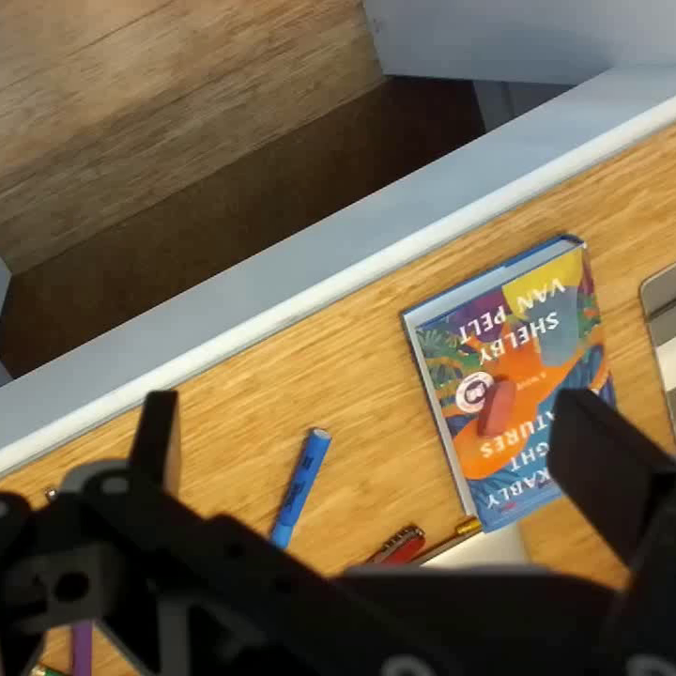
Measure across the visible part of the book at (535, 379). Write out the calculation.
Real span ≈ 16.5 cm
Edge pixels: (433, 413), (606, 357)
Span in pixels = √((606 − 433)² + (413 − 357)²) = 182 px
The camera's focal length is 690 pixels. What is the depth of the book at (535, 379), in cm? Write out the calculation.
Depth = focal length × real span ÷ span in pixels = 690 × 16.5 ÷ 182 = 62.6 cm
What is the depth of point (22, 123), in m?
1.19
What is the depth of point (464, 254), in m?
0.57
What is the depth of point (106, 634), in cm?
11.5
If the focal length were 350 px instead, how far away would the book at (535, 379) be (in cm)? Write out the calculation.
Depth = focal length × real span ÷ span in pixels = 350 × 16.5 ÷ 182 = 31.7 cm
